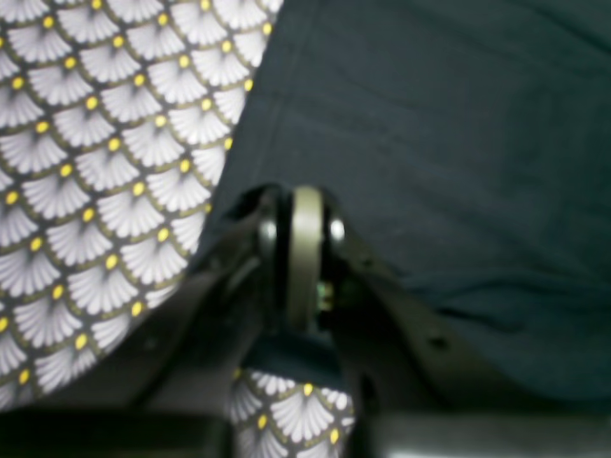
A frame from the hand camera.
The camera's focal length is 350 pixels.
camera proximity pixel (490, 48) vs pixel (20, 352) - pixel (20, 352)
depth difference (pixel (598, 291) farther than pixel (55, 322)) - 5.7 cm
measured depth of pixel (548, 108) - 24.0 cm
